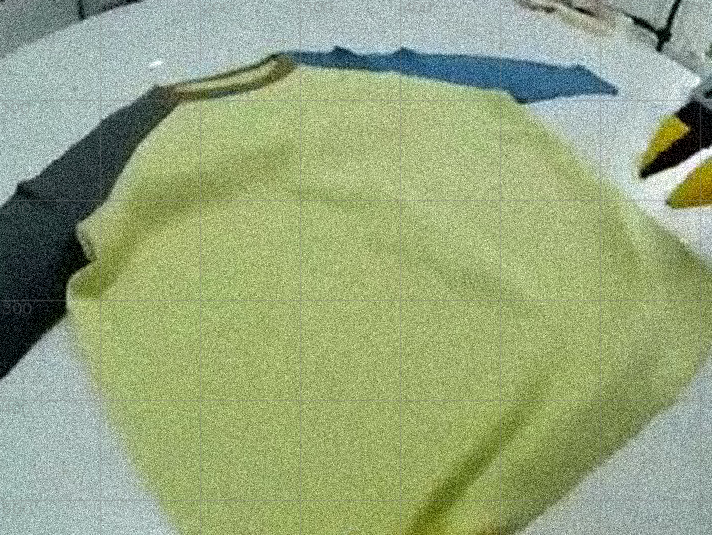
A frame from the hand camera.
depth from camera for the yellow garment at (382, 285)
18.0 centimetres
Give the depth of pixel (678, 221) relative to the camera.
26.0 centimetres
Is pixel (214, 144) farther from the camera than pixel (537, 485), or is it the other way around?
Pixel (214, 144)
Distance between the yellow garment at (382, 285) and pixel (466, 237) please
5.7 centimetres
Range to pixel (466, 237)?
20.8 centimetres
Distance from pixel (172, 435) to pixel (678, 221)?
34.8 centimetres
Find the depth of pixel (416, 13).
63.3 centimetres
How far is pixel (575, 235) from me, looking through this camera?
22.2 centimetres
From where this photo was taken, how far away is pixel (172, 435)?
12.7 centimetres
